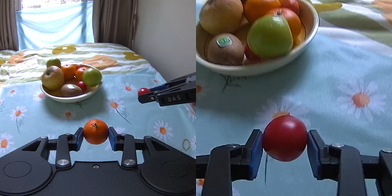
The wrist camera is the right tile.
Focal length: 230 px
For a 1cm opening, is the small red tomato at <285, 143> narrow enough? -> No.
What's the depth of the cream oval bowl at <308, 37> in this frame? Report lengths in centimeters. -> It's roughly 30cm from the lens.
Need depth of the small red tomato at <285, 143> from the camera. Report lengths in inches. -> 5in from the camera.
